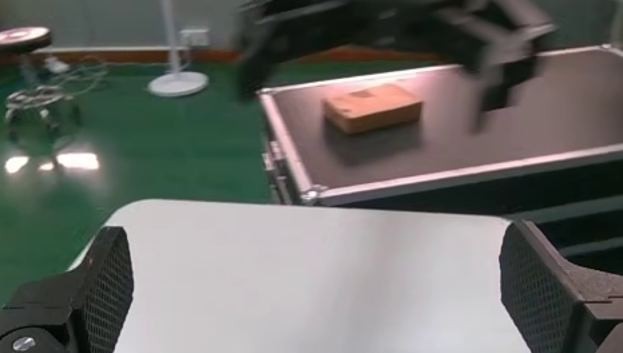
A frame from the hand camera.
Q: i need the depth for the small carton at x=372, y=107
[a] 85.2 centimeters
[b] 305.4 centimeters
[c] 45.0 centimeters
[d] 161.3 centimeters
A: [d]
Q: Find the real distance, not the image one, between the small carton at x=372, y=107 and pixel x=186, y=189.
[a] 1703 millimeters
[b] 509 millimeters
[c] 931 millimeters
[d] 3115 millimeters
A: [c]
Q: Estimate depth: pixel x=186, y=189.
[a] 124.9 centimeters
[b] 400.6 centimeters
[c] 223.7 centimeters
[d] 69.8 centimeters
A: [c]
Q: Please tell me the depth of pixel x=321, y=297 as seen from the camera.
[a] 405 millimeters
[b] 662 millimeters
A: [b]
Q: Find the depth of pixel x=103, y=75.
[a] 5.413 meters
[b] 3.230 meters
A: [b]
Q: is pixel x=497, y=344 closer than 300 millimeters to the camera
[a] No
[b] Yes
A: [a]
